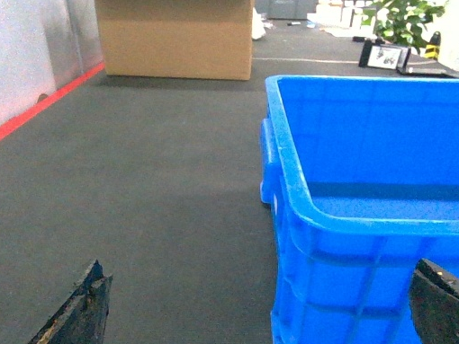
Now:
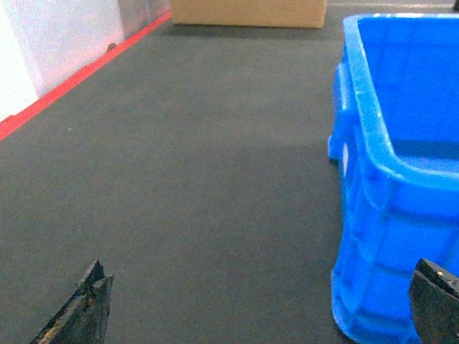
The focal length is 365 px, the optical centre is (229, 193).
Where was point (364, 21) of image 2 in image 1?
[283, 80]
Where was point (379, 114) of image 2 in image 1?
[299, 168]
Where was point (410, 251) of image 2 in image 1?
[335, 288]
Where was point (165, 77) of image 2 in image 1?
[99, 128]
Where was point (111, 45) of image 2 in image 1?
[42, 95]
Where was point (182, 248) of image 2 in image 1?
[123, 302]
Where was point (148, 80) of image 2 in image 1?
[82, 131]
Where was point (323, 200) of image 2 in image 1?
[259, 243]
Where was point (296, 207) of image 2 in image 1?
[234, 252]
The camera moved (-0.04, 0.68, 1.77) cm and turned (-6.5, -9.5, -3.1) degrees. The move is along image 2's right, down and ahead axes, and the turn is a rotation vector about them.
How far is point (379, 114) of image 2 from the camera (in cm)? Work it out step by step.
Match in image 1: (299, 168)
Lens distortion: small
Without the rotation = (299, 168) rotated by (6.5, 9.5, 3.1) degrees = (368, 129)
Disparity in y = 129 - 114 = 15 px
Pixels from centre = 129 - 193 = -64 px
Depth = (focal length × move down - pixels from centre × move ahead) / disparity = (365 × 0.68 - (-64) × 1.77) / 15 = (248.2 - (-113.28)) / 15 = 361.48 / 15 = 24.1 cm
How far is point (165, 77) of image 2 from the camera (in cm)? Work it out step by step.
Match in image 1: (99, 128)
Lens distortion: small
Without the rotation = (99, 128) rotated by (6.5, 9.5, 3.1) degrees = (166, 83)
Disparity in y = 83 - 77 = 6 px, too small to triangulate
Depth ≈ 77.6 cm
